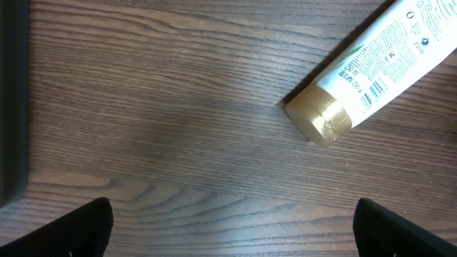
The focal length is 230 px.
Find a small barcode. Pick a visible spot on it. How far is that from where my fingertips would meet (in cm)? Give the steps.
Where the fingertips would meet: at (227, 211), depth ≈ 9.5 cm
Small barcode: at (375, 93), depth ≈ 17.0 cm
Ahead = object depth − fingertip depth = 17.0 − 9.5 = 7.5 cm
Right of the fingertips ≈ 10.9 cm
Down from the fingertips ≈ -6.0 cm
Straight-line distance = √(ahead² + right² + down²) = √(7.5² + 10.9² + (-6.0)²) = 14.5 cm
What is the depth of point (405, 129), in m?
0.216
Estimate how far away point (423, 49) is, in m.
0.173
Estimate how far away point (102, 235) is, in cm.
9.1
